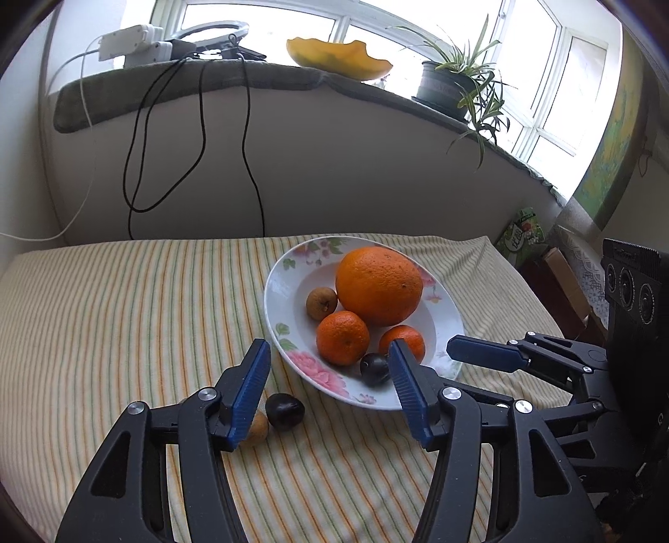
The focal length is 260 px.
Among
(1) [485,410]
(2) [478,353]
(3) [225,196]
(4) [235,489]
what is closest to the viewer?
(1) [485,410]

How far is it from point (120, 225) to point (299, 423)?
39.4 centimetres

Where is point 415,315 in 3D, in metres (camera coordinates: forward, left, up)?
(0.239, -0.084, -0.037)

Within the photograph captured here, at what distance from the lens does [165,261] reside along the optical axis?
0.217m

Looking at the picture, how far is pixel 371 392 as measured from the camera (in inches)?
6.20

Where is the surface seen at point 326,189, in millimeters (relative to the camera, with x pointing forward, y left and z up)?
(428, 6, 154)

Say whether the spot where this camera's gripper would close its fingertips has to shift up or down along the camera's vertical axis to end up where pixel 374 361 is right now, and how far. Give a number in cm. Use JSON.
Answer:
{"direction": "down", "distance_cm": 2.3}

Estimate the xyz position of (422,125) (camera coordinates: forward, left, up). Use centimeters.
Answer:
(38.4, -16.9, 27.8)

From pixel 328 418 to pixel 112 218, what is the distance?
418mm

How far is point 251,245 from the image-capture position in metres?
0.267

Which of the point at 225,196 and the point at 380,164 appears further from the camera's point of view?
the point at 380,164

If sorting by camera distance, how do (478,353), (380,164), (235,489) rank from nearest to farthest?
(235,489)
(478,353)
(380,164)

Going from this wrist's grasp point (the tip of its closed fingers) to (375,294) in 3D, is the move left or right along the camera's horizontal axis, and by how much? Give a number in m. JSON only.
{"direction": "right", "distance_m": 0.034}

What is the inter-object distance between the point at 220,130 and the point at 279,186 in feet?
0.451

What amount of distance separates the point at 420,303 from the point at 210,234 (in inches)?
13.87

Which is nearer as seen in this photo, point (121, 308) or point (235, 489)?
point (235, 489)

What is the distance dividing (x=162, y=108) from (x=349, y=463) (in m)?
0.430

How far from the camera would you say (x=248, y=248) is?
0.262 metres

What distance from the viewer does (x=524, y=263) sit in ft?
2.241

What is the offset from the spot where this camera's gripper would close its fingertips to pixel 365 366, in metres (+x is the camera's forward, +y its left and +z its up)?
(0.042, -0.026, -0.027)

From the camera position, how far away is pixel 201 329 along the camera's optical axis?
18.3 centimetres

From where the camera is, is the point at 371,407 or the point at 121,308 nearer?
the point at 371,407

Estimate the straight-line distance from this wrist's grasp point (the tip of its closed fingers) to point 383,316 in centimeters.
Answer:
7.6

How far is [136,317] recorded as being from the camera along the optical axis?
0.168 metres

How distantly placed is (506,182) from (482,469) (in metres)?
0.695

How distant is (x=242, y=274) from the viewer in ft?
0.774

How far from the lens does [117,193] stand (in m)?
0.275
